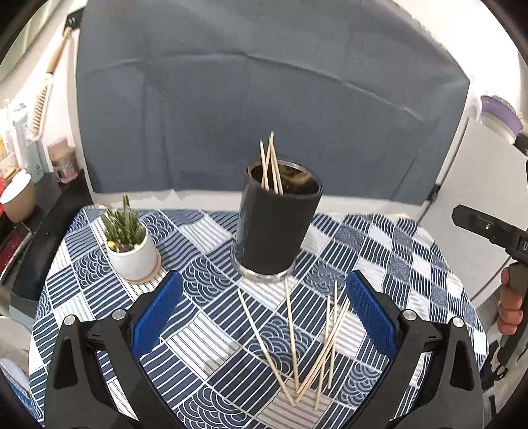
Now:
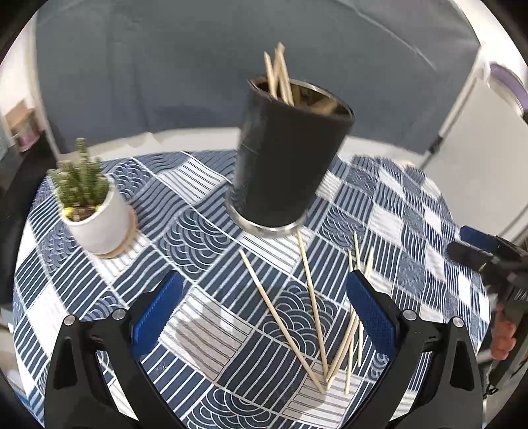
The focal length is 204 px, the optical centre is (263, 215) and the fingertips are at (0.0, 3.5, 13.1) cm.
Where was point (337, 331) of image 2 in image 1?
[310, 357]
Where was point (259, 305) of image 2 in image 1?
[248, 330]
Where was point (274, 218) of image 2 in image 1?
[265, 268]
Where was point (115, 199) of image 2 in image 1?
[147, 242]
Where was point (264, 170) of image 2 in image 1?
[255, 233]
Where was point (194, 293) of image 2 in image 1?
[200, 316]
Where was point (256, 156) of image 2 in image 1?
[249, 224]
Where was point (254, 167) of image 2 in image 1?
[248, 231]
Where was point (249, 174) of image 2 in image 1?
[245, 235]
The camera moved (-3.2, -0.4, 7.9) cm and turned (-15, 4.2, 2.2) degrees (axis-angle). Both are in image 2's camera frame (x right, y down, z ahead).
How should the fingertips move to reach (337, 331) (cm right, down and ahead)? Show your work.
Match in image 1: (310, 357)
Lens distortion: too large to triangulate
Estimated depth ≈ 19.6 cm
Right of the camera ≈ 8.6 cm
Down from the camera ≈ 13.4 cm
Offset = (right, down, depth) - fingertips = (8.6, 13.4, 19.6) - (0.0, 3.5, 13.1) = (8.6, 9.9, 6.5) cm
Between the fingers? no
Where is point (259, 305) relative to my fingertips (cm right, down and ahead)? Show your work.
Match in image 1: (248, 330)
Lens distortion: too large to triangulate
Estimated depth ≈ 20.0 cm
Right of the camera ≈ -0.4 cm
Down from the camera ≈ 9.5 cm
Offset = (right, down, depth) - fingertips = (-0.4, 9.5, 20.0) - (0.0, 3.5, 13.1) = (-0.4, 6.0, 6.9) cm
Between the fingers? no
